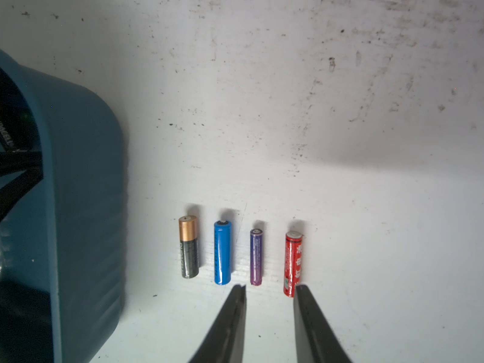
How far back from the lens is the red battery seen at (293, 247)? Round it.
~15 cm
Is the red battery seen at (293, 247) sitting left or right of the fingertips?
Right
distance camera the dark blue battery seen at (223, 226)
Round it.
~16 cm
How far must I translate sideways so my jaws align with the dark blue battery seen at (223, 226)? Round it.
Left 3 cm
